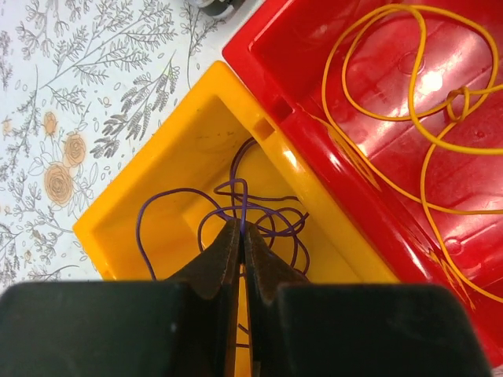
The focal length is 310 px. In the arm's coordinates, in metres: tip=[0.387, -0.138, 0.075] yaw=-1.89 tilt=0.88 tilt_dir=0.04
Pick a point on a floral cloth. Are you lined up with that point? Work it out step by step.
Floral cloth: pixel (95, 71)
Spot straight below the gripper: (274, 214)
Offset right in the picture ≈ -0.155 m
Offset up in the picture ≈ 0.110 m
Picture right, in the arm's axes = (cos(yaw), sin(yaw)) = (cos(-1.89), sin(-1.89)) = (-0.314, -0.949)
Picture up, in the arm's axes = (-sin(yaw), cos(yaw)) = (0.949, -0.314)
Move = offset right * picture right + offset up * picture up = -0.155 * (-0.314, -0.949) + 0.110 * (0.949, -0.314) = (0.153, 0.113) m
Goal = tip + move = (0.387, -0.138) + (0.153, 0.113) = (0.540, -0.025) m
Length of the move = sqrt(0.153^2 + 0.113^2) = 0.190 m
Lined up (within 0.02 m)? 0.190 >= 0.02, so no
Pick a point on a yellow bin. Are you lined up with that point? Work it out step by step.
Yellow bin: pixel (191, 151)
Spot straight below the gripper: (274, 214)
Offset right in the picture ≈ -0.023 m
Offset up in the picture ≈ 0.038 m
Picture right, in the arm's axes = (cos(yaw), sin(yaw)) = (cos(-1.89), sin(-1.89)) = (-0.314, -0.949)
Picture up, in the arm's axes = (-sin(yaw), cos(yaw)) = (0.949, -0.314)
Move = offset right * picture right + offset up * picture up = -0.023 * (-0.314, -0.949) + 0.038 * (0.949, -0.314) = (0.043, 0.010) m
Goal = tip + move = (0.387, -0.138) + (0.043, 0.010) = (0.430, -0.128) m
Length of the move = sqrt(0.043^2 + 0.010^2) = 0.044 m
Lined up (within 0.02 m)? 0.044 >= 0.02, so no
